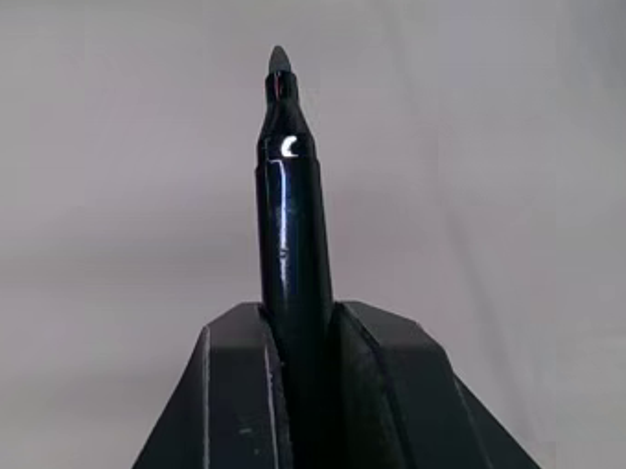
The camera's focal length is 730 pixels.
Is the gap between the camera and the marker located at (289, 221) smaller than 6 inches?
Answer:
Yes
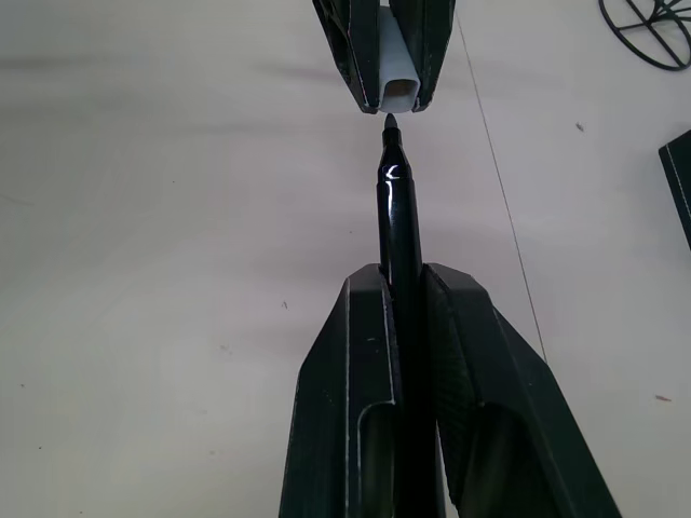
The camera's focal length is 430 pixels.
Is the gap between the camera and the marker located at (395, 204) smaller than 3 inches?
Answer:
No
